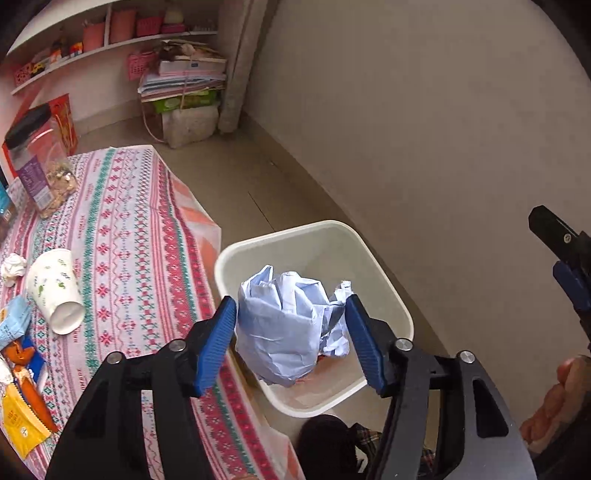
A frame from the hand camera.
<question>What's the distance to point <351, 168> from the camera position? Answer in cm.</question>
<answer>~58.3 cm</answer>
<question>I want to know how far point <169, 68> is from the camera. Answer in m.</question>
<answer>~0.527 m</answer>
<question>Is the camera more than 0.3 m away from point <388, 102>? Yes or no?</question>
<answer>Yes</answer>
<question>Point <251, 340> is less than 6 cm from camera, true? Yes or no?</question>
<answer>No</answer>
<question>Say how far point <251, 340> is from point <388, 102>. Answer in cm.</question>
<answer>~53.9 cm</answer>
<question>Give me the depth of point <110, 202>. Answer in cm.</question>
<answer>~25.1 cm</answer>
